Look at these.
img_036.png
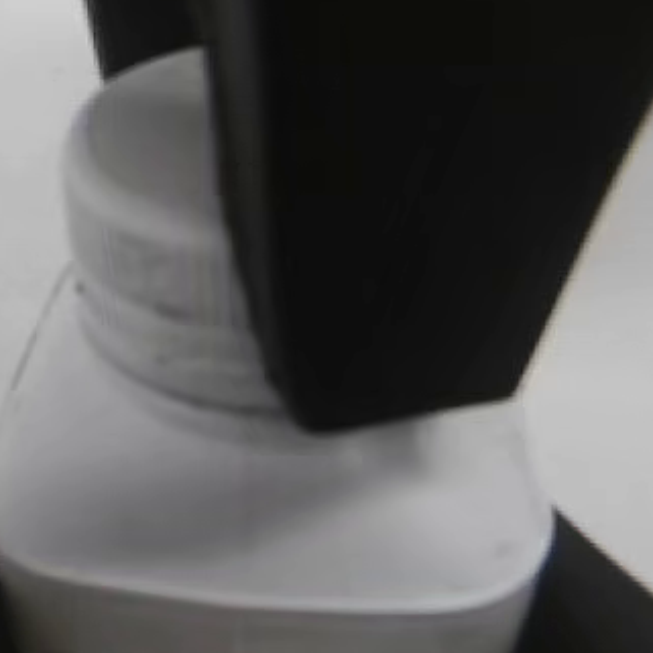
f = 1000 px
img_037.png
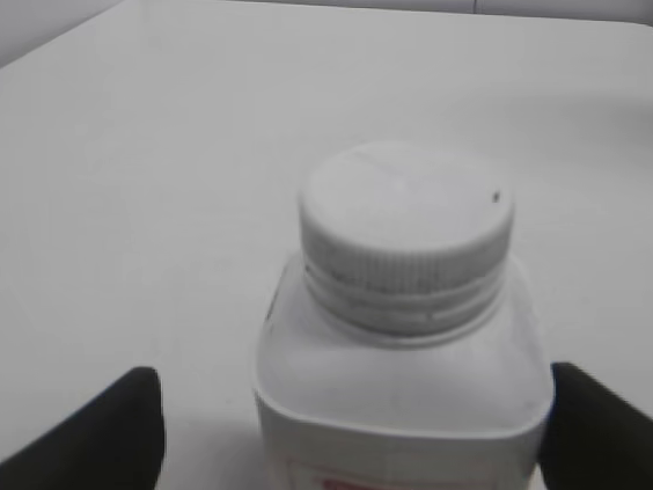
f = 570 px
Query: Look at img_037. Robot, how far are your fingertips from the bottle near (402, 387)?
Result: 2.4 centimetres
